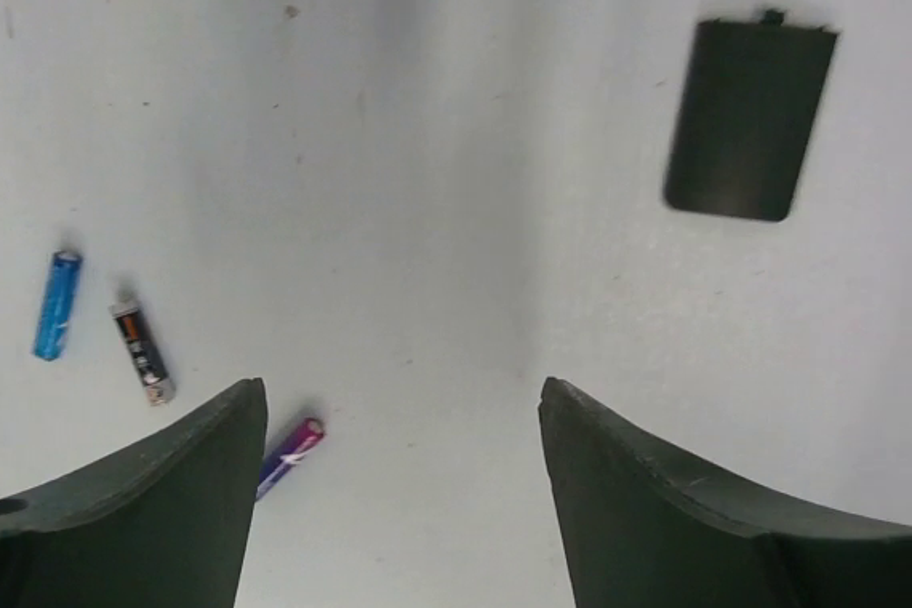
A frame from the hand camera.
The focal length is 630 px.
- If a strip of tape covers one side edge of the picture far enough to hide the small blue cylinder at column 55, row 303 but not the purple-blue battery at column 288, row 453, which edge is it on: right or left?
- Left
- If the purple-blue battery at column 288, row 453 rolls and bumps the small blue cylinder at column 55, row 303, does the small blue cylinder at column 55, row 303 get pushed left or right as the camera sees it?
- Left
